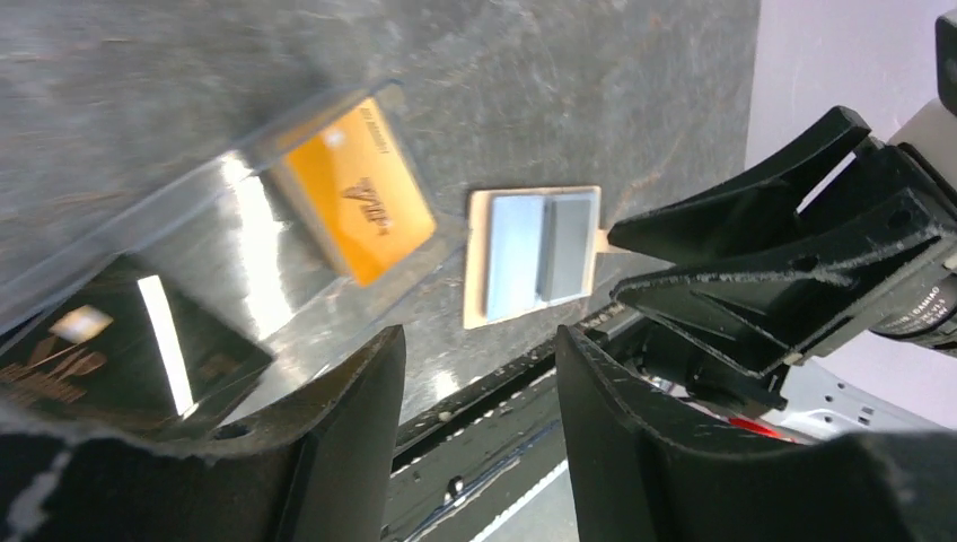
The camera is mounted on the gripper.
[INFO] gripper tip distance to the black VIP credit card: 13cm
